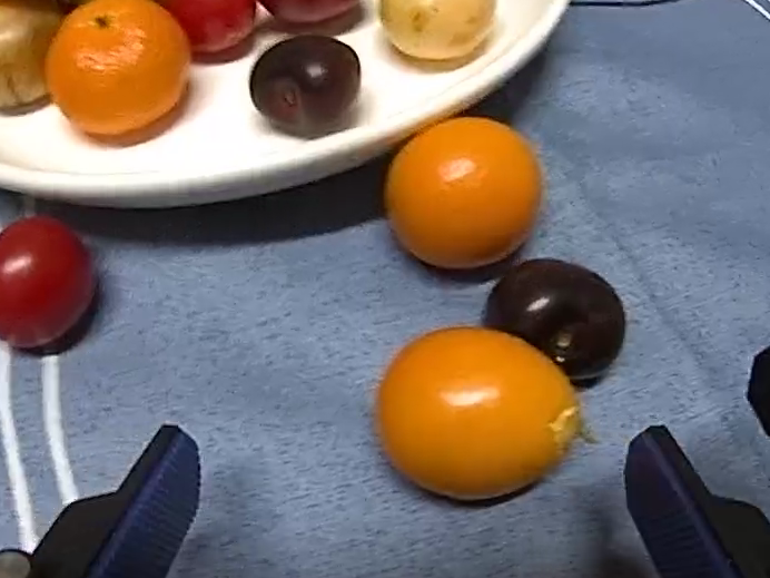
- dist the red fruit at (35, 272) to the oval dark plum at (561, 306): 12.0 centimetres
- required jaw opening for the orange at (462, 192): 3.7 centimetres
